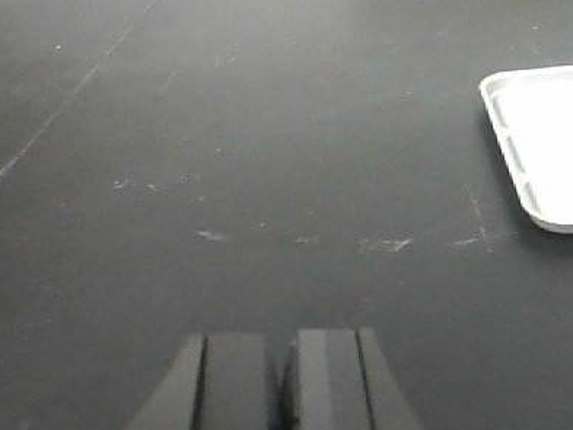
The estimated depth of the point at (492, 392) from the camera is 0.266 meters.
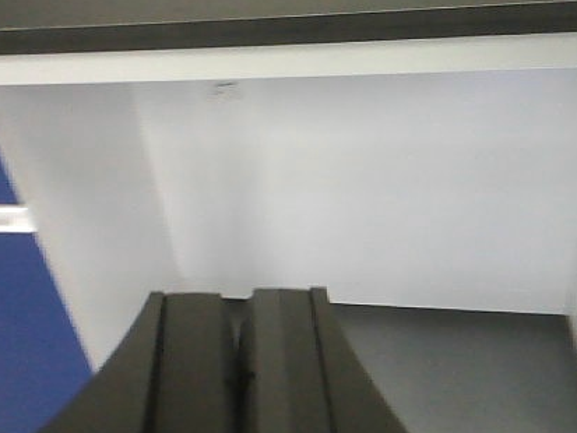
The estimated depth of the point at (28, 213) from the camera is 0.723 meters.
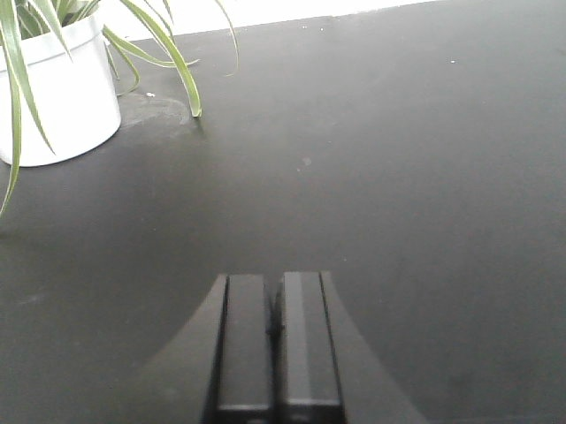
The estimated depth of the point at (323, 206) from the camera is 0.355 meters.
